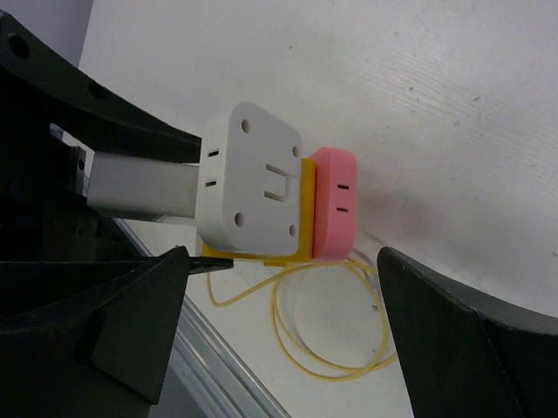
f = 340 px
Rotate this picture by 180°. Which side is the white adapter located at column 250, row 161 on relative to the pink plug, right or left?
right

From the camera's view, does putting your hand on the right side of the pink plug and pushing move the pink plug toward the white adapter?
yes

